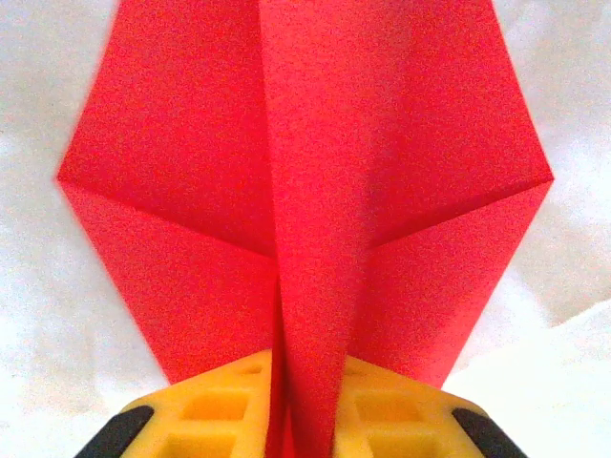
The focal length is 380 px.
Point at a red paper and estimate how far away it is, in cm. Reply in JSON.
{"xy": [258, 142], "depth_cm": 8.2}
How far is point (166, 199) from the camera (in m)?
0.083
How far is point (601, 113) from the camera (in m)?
0.085
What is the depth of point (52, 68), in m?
0.082
